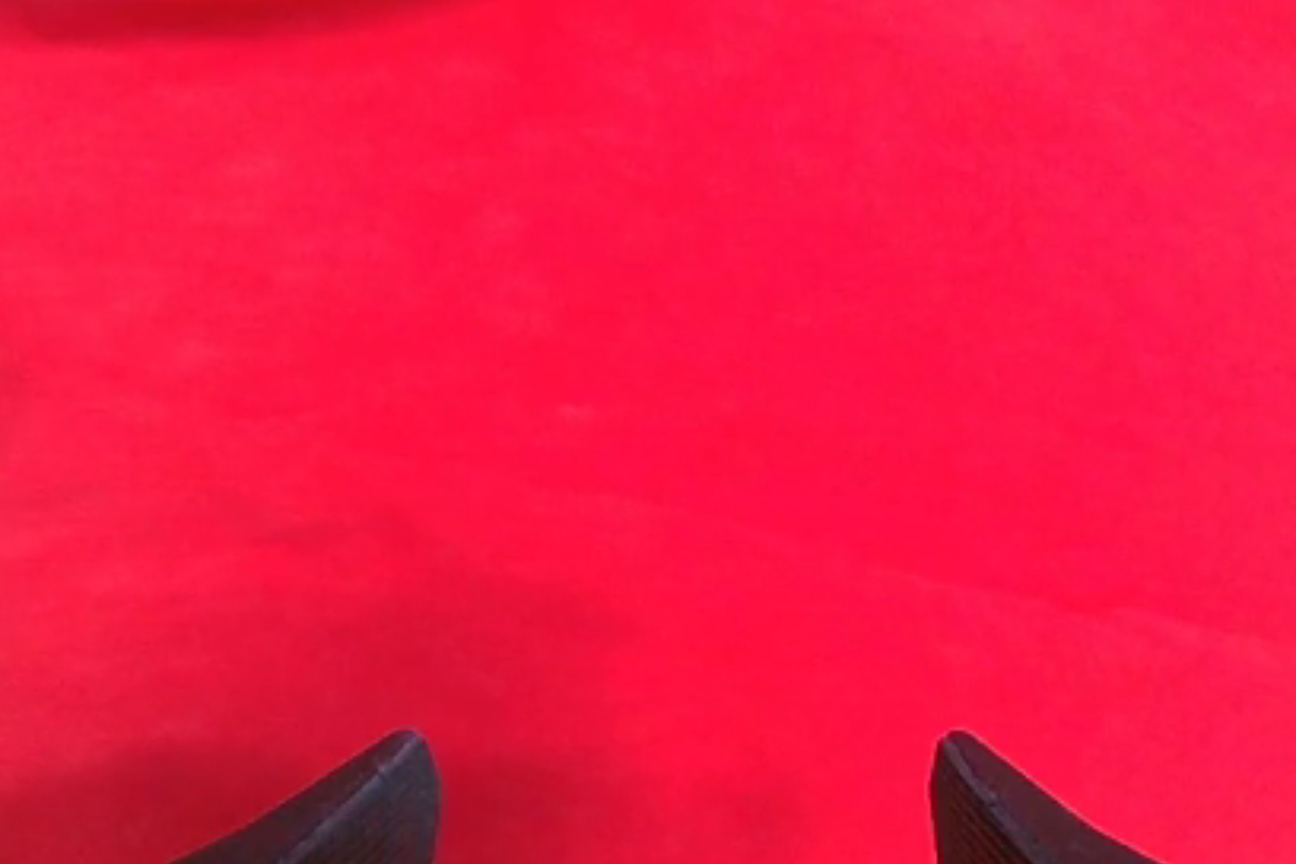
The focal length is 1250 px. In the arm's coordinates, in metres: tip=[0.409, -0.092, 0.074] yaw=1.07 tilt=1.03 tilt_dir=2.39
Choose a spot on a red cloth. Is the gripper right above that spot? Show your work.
Red cloth: at (675, 319)
Spot straight below the gripper: (561, 758)
Offset right in the picture ~ 0.018 m
Offset up in the picture ~ 0.074 m
Picture right, in the arm's axes = (cos(yaw), sin(yaw)) = (cos(1.07), sin(1.07)) = (0.480, 0.877)
Picture up, in the arm's axes = (-sin(yaw), cos(yaw)) = (-0.877, 0.480)
Move = offset right * picture right + offset up * picture up = 0.018 * (0.480, 0.877) + 0.074 * (-0.877, 0.480) = (-0.056, 0.051) m
Goal = tip + move = (0.409, -0.092) + (-0.056, 0.051) = (0.353, -0.041) m
Length of the move = sqrt((-0.056)**2 + 0.051**2) = 0.076 m
Lined up (within 0.02 m)? 0.076 >= 0.02, so no
